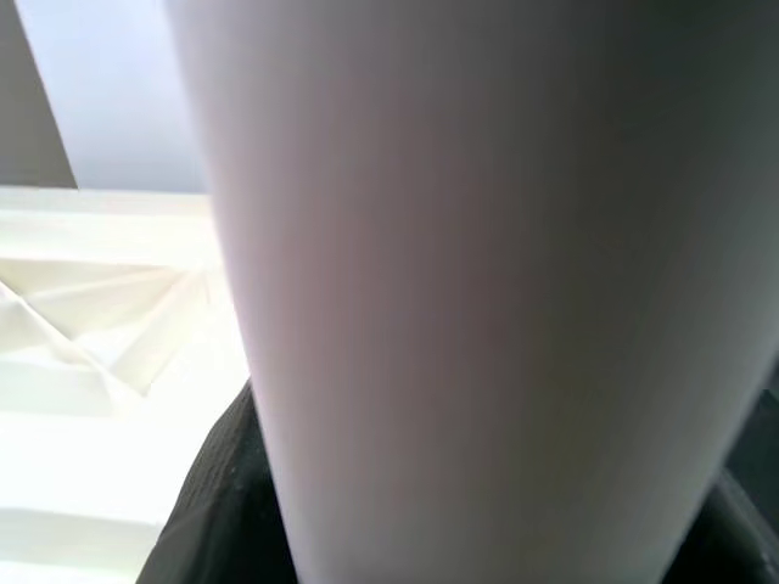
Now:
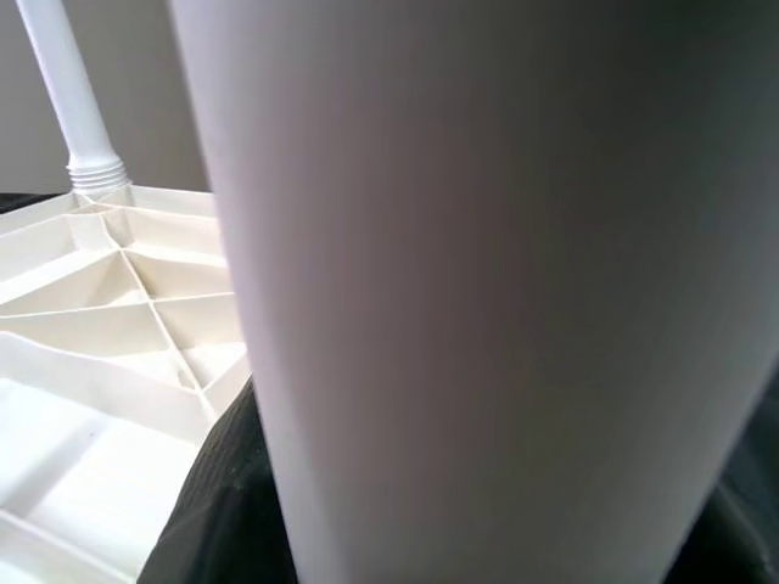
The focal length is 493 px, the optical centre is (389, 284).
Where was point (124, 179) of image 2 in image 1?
out of view
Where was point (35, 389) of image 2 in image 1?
out of view
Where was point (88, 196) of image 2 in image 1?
out of view
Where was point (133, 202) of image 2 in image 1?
out of view
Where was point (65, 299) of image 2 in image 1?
out of view
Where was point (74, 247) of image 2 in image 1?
out of view
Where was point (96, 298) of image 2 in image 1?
out of view
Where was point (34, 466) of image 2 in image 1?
out of view
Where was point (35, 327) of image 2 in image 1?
out of view
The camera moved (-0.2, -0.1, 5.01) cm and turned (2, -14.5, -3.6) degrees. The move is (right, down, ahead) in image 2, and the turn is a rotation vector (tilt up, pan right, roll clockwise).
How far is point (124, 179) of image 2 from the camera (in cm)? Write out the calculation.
In image 1: out of view, so can't triangulate
Depth by eye ≈ 42.9 cm
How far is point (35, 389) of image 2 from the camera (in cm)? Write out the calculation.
In image 1: out of view, so can't triangulate
Depth by eye ≈ 22.5 cm
